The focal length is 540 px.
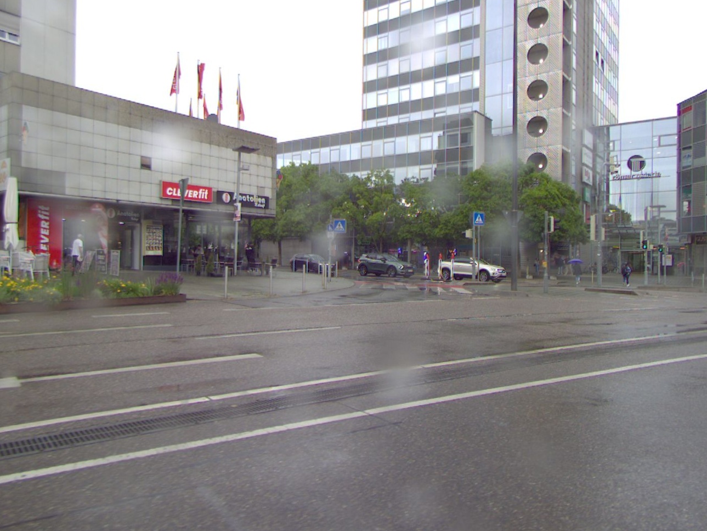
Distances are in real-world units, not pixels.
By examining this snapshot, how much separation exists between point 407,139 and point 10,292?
56.5m

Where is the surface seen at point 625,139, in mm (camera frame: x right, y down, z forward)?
(32041, -14478, 66784)

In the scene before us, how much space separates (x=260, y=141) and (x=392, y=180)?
30.4 m

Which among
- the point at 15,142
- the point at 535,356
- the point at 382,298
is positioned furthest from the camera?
the point at 15,142

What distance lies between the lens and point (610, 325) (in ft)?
36.8

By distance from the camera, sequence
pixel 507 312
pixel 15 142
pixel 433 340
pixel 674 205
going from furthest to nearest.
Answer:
pixel 674 205, pixel 15 142, pixel 507 312, pixel 433 340

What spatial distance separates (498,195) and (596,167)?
23431 millimetres

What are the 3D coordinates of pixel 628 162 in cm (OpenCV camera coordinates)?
(3003, -1092, 6185)

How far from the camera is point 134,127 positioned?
24.6 meters

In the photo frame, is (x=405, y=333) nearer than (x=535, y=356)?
No

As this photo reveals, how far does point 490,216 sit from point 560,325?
125 feet

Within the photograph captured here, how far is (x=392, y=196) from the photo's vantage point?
6053 centimetres

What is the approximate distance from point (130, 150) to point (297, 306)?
52.0 ft

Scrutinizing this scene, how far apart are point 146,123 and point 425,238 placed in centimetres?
3655

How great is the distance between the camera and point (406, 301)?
48.5ft

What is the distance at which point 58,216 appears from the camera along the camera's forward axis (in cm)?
2277

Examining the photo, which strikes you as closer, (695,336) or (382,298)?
(695,336)

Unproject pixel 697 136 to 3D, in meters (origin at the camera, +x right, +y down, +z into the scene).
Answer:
(30.29, -11.03, 50.40)

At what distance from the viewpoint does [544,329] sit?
1050 centimetres

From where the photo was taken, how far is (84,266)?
11.9 m

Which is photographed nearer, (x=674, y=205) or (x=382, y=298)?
(x=382, y=298)

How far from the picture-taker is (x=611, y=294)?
20242 mm

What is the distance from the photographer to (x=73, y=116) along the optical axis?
72.5 ft
